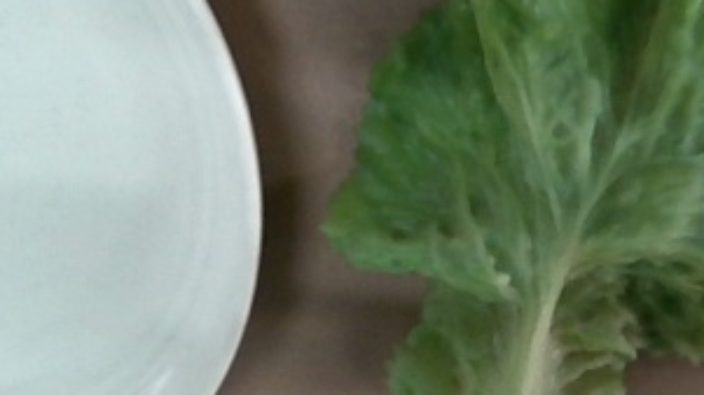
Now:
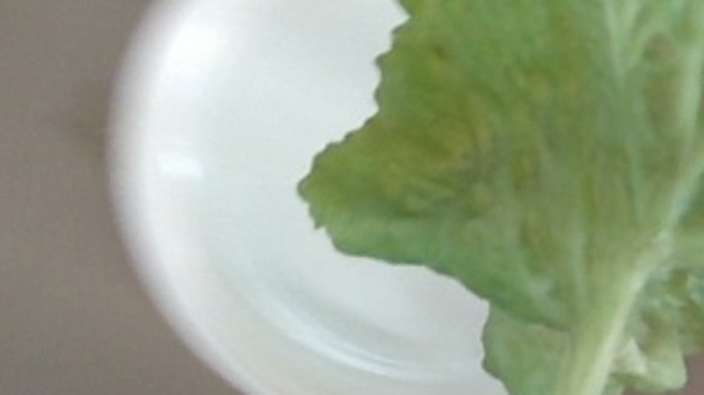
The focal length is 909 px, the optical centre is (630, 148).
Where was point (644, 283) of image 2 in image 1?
moved
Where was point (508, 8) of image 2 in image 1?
moved
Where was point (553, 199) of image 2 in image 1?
moved
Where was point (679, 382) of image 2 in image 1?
moved
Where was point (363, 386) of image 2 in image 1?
out of view
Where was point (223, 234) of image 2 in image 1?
out of view
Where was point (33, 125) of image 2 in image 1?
out of view
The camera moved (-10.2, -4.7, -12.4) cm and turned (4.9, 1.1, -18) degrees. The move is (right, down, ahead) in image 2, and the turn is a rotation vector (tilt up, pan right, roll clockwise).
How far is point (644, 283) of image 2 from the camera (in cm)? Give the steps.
In image 1: it moved, so can't triangulate
Depth by eye: about 14.0 cm
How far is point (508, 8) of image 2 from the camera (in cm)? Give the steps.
In image 1: it moved, so can't triangulate
Depth by eye: about 13.3 cm
